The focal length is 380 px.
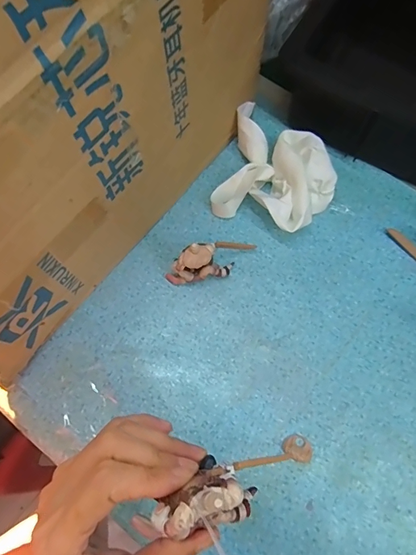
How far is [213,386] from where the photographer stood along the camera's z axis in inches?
13.40

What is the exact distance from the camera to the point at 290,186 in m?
0.366

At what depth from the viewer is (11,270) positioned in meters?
0.238

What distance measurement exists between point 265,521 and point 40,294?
25.4 cm

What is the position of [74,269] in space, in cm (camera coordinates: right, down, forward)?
(-10.9, -0.6, 31.5)

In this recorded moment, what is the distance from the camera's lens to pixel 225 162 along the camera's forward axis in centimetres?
41.3

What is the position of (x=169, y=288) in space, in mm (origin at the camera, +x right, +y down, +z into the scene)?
(-37, 11, 372)

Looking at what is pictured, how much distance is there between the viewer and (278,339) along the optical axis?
1.159 feet

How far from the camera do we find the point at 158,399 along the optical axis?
0.337 m

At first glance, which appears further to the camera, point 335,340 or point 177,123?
point 335,340

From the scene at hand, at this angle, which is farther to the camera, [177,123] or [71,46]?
[177,123]

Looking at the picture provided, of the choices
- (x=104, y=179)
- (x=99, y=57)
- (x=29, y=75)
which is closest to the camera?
(x=29, y=75)

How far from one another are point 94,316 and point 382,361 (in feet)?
0.878

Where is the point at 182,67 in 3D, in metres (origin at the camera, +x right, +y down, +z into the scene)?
(-0.017, -0.142, 0.260)

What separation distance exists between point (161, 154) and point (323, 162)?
15.9 centimetres

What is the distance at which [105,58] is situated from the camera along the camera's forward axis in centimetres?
19.8

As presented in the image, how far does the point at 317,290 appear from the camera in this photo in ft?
1.199

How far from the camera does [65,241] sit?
271mm

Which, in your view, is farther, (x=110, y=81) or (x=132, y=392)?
(x=132, y=392)

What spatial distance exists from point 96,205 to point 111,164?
0.033 m

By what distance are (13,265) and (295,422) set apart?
256mm

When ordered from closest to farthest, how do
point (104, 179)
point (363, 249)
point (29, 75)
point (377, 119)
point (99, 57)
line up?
point (29, 75)
point (99, 57)
point (104, 179)
point (377, 119)
point (363, 249)

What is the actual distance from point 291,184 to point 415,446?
0.832 feet
